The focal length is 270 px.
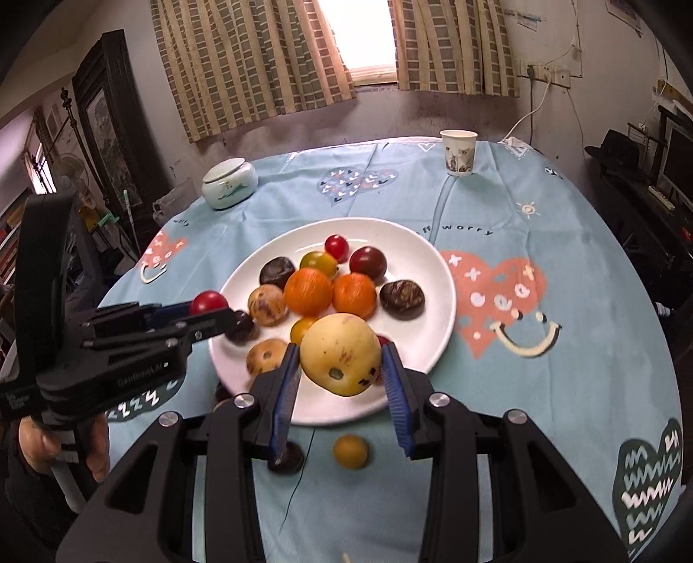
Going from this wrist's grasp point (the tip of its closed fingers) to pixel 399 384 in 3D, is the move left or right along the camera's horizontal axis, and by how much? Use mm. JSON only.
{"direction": "right", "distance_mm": 19}

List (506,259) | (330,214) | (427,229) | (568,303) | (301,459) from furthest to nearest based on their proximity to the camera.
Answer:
1. (330,214)
2. (427,229)
3. (506,259)
4. (568,303)
5. (301,459)

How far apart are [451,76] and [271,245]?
2.845ft

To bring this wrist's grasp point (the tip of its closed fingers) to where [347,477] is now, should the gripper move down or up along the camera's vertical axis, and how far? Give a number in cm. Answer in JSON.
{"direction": "down", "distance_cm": 11.4}

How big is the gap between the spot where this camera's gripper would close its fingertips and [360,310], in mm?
118

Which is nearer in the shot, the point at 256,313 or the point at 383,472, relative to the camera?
the point at 383,472

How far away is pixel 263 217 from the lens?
47.0 centimetres

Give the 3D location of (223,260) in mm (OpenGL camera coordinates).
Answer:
(-193, 37, -399)

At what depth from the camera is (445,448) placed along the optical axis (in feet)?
0.180

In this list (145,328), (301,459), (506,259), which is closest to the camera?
(145,328)

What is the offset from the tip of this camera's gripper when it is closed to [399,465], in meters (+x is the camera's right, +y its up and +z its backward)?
(0.042, -0.103, -0.037)

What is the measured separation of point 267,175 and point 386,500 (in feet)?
2.280

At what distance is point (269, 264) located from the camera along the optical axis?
12.40 inches

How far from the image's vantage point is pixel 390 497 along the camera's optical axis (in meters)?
0.148

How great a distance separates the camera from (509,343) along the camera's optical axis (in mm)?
213

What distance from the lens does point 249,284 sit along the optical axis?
320 mm

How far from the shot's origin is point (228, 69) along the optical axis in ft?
2.773

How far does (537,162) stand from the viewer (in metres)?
0.412

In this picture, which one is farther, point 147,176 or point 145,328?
point 147,176

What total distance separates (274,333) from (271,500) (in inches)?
6.77

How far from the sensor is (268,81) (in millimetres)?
832

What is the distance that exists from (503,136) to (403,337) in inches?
44.32

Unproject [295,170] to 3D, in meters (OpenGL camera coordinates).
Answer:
(-0.118, 0.278, -0.608)

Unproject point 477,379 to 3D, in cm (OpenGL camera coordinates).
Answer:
(11.7, -8.4, -20.0)

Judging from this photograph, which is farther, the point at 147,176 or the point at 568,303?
the point at 147,176

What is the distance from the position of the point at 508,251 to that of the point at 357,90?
0.987m

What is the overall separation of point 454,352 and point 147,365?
0.763 feet
